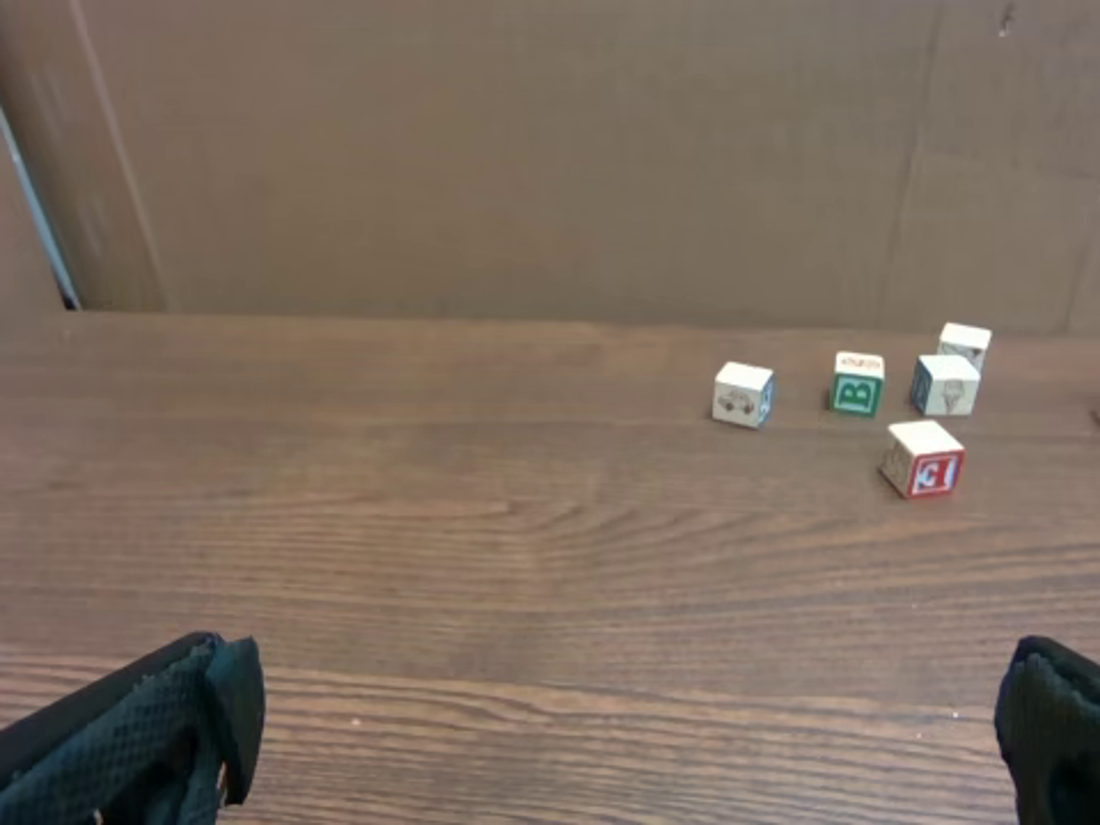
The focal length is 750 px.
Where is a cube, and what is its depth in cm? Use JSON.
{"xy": [924, 457], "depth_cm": 39.5}
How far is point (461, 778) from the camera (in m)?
0.27
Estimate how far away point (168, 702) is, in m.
0.08
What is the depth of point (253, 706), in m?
0.10
